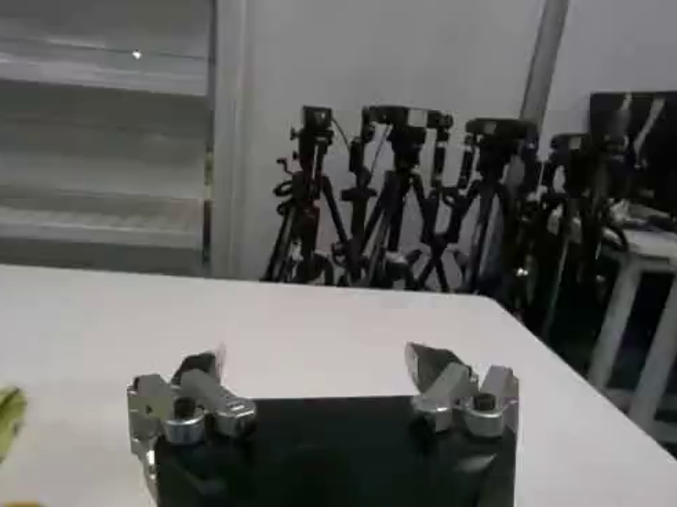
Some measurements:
Q: How far off is the spot at pixel <8, 444> from whoever took this picture? Reply in plain English.
A: Roughly 0.31 m.
Q: Looking at this photo, what's the depth of the spot at pixel <497, 194>? Reply in plain English.
A: About 1.38 m from the camera.
Q: Would you say the spot at pixel <603, 73> sits under 0.75 m away from the camera? (yes/no)
A: No.
Q: Give the depth of the spot at pixel <61, 179> relative to the camera. Reply in plain English.
A: The spot at pixel <61, 179> sits about 1.38 m away.
Q: Give the depth of the spot at pixel <46, 51> relative to the camera. Reply in plain English.
A: Roughly 1.31 m from the viewpoint.
